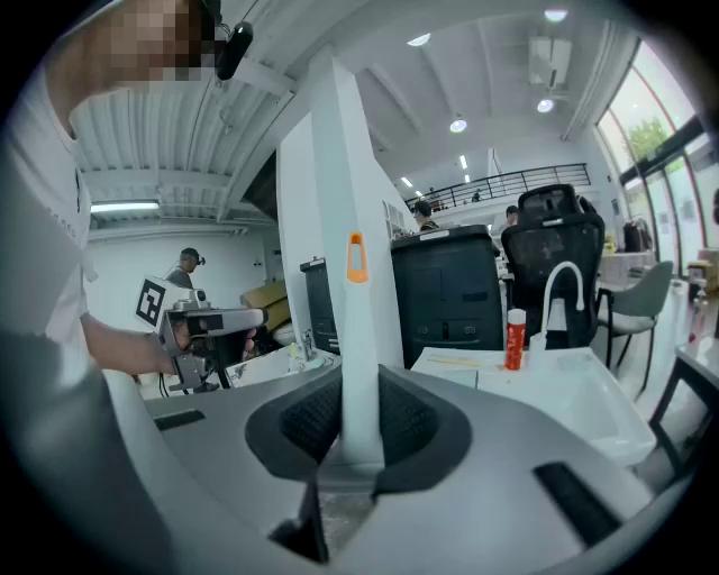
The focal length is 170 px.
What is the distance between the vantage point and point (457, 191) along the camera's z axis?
4.51 meters

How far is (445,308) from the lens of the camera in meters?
0.75

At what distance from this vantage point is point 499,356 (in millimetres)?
519

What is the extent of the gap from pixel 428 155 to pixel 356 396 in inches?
248.37

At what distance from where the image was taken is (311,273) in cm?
123.1

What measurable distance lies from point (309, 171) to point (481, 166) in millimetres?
5521

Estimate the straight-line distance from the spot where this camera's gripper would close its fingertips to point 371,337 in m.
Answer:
0.02

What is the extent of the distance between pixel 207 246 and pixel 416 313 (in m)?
3.93

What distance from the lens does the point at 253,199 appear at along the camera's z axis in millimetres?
2254

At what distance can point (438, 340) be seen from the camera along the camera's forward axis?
2.570ft

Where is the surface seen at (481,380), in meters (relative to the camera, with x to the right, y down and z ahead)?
(0.408, 0.316, 0.461)

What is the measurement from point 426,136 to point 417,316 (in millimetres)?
5440

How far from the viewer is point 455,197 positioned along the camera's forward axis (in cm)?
458.7

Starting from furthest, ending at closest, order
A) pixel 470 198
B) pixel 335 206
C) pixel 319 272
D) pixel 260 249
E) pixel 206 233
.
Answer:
pixel 470 198 > pixel 260 249 > pixel 206 233 > pixel 319 272 > pixel 335 206

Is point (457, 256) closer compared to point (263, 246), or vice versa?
point (457, 256)

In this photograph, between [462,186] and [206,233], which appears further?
[462,186]

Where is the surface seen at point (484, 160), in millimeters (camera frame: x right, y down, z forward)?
(3817, -3903, 3808)

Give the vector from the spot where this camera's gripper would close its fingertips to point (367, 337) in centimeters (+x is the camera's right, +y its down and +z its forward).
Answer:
(1.2, -1.9, 0.3)

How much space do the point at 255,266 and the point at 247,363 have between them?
10.844 ft

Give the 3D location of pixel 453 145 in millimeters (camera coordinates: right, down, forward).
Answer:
(2749, -4201, 3810)

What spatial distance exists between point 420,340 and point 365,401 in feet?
2.74

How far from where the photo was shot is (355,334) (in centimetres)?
11.0

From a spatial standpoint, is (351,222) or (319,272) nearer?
(351,222)

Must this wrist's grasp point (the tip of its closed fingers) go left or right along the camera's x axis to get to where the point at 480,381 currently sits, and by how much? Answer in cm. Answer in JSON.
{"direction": "right", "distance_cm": 40.9}

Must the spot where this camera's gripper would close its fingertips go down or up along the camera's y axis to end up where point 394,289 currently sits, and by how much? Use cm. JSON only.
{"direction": "up", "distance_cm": 4.1}

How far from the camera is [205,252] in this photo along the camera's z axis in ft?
8.64

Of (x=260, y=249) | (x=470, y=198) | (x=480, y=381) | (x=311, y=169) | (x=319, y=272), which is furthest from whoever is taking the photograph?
(x=470, y=198)
